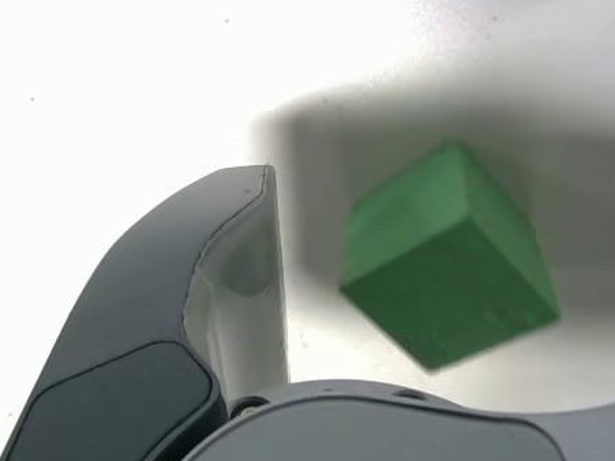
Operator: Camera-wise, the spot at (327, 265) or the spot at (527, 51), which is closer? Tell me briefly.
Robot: That would be the spot at (527, 51).
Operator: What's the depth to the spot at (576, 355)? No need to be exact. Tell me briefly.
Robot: It's roughly 20 cm from the lens.
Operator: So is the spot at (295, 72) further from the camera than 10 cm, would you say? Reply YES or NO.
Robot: YES.
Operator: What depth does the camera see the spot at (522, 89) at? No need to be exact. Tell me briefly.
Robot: Somewhere near 14 cm.
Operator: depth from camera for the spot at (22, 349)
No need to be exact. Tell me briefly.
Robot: I'd say 25 cm.
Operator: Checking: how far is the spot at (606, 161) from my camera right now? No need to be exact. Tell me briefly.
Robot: It's about 15 cm away.
